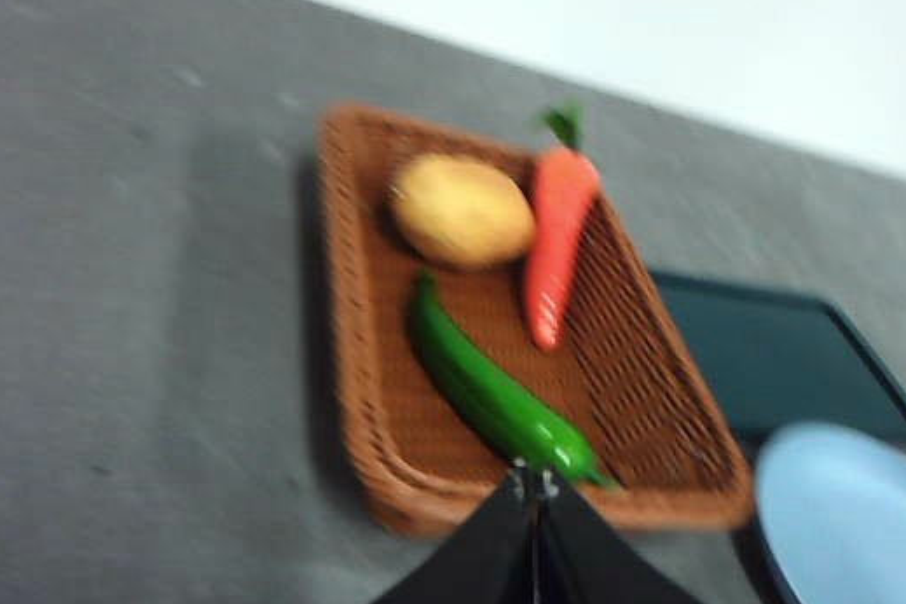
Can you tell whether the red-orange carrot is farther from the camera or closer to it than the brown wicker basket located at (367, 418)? farther
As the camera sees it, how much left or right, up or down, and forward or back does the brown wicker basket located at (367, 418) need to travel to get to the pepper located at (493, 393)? right: 0.045m, up: 0.004m, forward: 0.073m
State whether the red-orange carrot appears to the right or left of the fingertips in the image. right
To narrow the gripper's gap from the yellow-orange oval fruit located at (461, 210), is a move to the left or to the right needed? left
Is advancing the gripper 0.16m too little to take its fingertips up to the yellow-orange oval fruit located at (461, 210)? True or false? true
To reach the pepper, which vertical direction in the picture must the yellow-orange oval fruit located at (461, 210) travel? down
